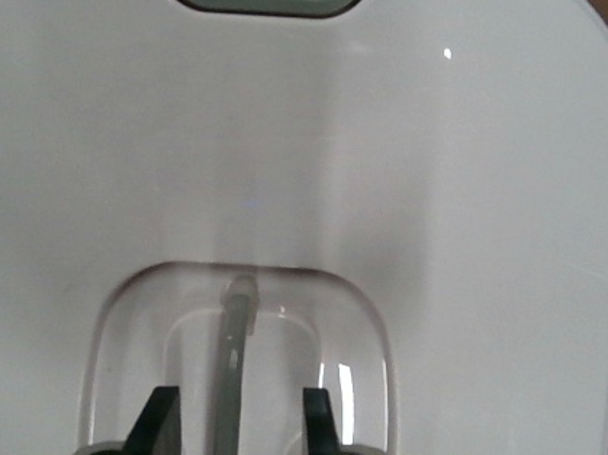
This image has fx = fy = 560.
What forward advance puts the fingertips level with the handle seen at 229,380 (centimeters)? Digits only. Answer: 0.7
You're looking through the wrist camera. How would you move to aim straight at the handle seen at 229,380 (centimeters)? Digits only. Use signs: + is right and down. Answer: [-0.3, -1.5]
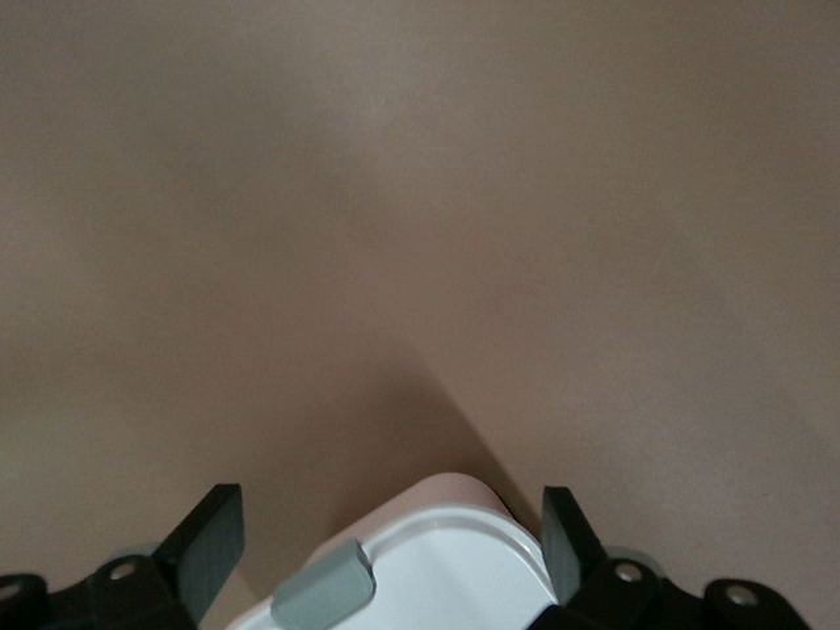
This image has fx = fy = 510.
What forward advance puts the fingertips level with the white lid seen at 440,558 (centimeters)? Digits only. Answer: 11.8
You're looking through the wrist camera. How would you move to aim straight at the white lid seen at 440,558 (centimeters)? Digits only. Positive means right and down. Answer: [1.9, 8.4]
